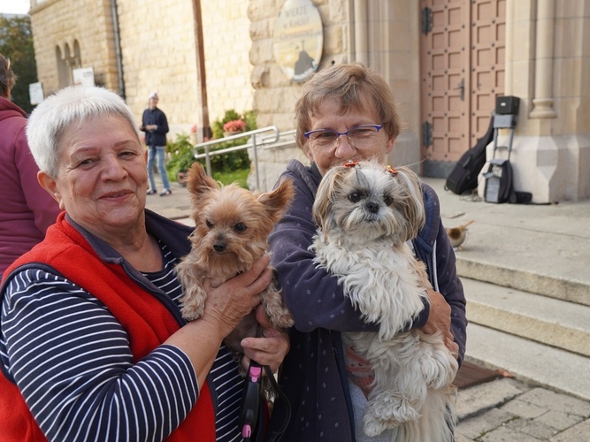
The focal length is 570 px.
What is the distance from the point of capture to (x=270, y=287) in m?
2.08

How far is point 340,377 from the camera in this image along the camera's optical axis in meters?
2.03

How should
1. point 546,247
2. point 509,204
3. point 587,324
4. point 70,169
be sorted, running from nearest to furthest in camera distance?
point 70,169
point 587,324
point 546,247
point 509,204

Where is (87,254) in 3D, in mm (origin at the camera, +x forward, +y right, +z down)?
(1776, -642, 102)

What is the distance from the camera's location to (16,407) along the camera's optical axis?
5.32ft

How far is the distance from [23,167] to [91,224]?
174cm

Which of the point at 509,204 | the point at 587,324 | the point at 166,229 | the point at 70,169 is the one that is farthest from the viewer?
the point at 509,204

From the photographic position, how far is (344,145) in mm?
2237

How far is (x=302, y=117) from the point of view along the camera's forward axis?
7.84 ft

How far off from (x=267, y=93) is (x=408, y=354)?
33.5 feet

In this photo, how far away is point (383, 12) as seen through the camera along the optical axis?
9678mm

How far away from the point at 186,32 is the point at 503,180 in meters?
14.8

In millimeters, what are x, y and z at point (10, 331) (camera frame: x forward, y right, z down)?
(1575, -778, 303)

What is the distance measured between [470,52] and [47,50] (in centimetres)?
2873

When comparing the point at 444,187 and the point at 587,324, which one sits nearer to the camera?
the point at 587,324

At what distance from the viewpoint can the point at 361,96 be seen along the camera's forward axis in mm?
2257

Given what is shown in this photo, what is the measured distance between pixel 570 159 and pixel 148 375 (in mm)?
7841

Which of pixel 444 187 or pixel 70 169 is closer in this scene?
pixel 70 169

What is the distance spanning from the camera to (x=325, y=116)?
226 centimetres

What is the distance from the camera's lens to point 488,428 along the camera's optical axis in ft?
12.8

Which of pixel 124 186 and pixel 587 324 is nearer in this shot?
pixel 124 186

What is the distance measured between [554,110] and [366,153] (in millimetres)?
6841

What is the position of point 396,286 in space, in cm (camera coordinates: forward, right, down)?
(192, 34, 22)
